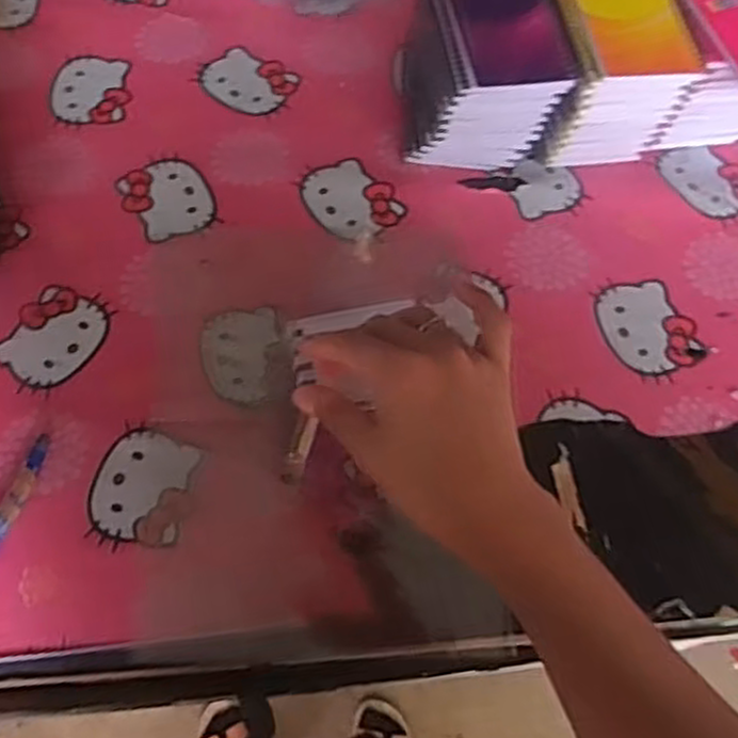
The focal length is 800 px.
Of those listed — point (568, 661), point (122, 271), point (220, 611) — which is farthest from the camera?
point (122, 271)

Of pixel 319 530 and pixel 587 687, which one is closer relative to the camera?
pixel 587 687

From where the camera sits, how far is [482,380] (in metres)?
0.397

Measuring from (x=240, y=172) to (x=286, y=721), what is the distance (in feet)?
3.168

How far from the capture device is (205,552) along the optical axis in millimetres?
558

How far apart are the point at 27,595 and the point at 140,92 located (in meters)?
0.442

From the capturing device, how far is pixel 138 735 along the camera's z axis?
130.8 cm

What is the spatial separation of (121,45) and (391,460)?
55.4 cm

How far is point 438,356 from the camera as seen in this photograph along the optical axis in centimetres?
37.6

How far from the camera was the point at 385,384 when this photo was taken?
0.378 metres

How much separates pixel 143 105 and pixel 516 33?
33.2cm

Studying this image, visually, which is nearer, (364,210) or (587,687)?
(587,687)

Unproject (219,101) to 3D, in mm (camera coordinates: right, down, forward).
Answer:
(-140, -249, 706)

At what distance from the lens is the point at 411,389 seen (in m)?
0.366

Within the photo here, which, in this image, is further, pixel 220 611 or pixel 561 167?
pixel 561 167

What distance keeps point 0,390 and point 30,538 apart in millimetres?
113

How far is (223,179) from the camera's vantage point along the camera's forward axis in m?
0.674

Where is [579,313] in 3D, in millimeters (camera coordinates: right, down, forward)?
(166, -49, 674)

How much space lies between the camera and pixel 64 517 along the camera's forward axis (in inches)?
21.84

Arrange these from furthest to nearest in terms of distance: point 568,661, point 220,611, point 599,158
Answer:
point 599,158
point 220,611
point 568,661

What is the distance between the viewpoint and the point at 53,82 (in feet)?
2.259

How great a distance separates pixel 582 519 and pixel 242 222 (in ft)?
1.142

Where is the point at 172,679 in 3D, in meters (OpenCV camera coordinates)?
(-0.134, 0.206, 0.549)
